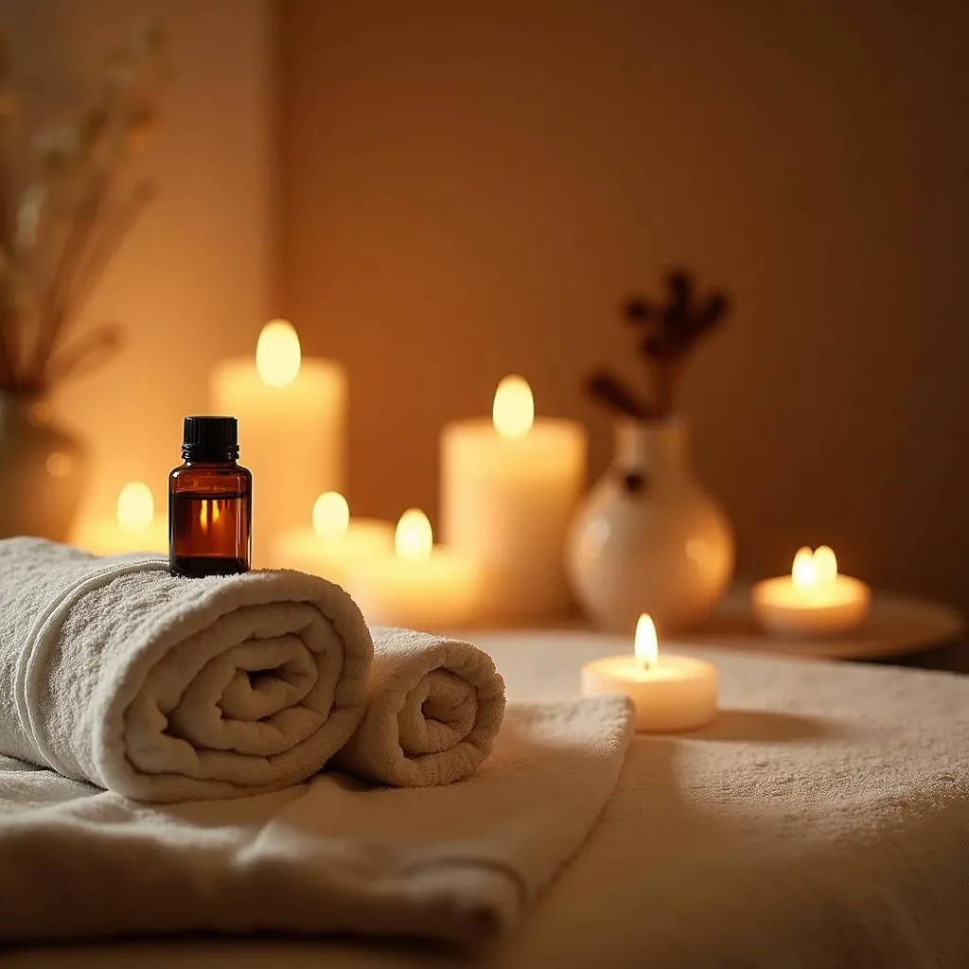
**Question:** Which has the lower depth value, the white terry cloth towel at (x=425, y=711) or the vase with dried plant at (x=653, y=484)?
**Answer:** The white terry cloth towel

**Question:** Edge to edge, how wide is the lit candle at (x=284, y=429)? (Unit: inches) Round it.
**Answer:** About 3 inches

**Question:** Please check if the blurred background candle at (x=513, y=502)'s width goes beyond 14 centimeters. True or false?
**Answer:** False

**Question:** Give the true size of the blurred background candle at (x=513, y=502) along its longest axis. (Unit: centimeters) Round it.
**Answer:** About 14 centimeters

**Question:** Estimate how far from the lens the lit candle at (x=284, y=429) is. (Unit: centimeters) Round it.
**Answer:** About 133 centimeters

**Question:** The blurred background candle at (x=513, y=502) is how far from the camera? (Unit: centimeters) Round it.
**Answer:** About 128 centimeters

